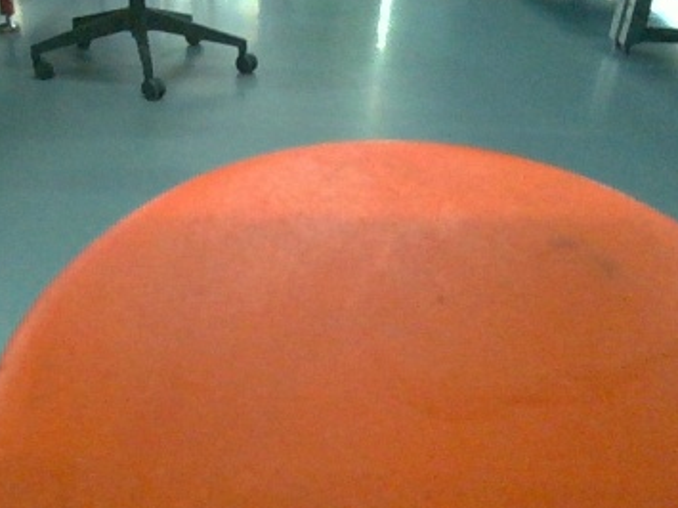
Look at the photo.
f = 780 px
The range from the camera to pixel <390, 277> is 8.6 cm.
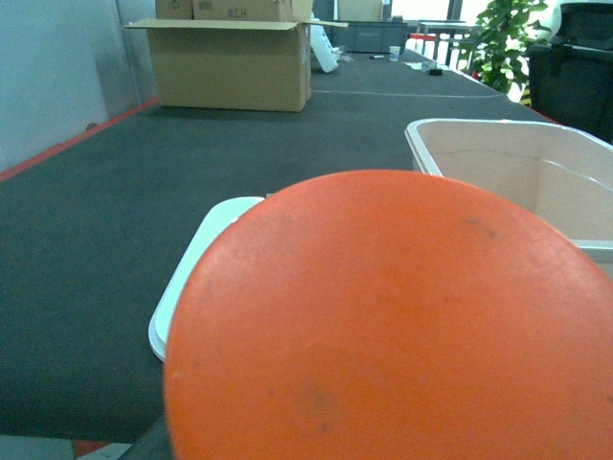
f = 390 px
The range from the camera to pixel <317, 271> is 7.1 cm.
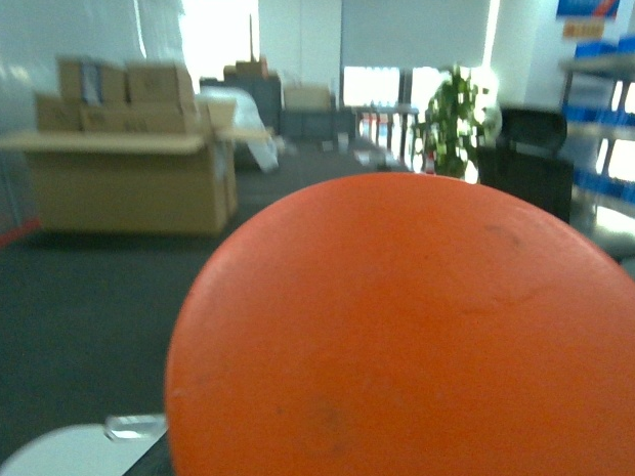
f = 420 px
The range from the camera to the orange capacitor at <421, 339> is 6.2 cm.
